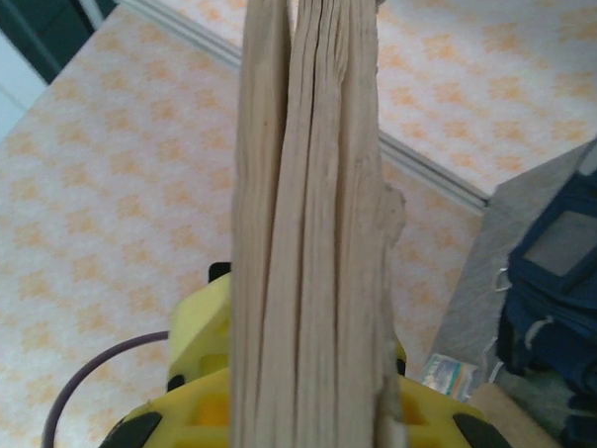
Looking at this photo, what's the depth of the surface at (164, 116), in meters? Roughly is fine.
It's roughly 0.80 m from the lens.
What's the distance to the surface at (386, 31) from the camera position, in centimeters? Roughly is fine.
Close to 62 cm.
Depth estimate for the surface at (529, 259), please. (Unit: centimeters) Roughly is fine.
That's 47 cm.
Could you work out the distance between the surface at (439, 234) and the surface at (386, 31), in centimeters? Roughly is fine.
Somewhere around 45 cm.
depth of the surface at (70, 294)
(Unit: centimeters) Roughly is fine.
Somewhere near 69 cm.
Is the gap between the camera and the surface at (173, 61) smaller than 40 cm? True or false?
false
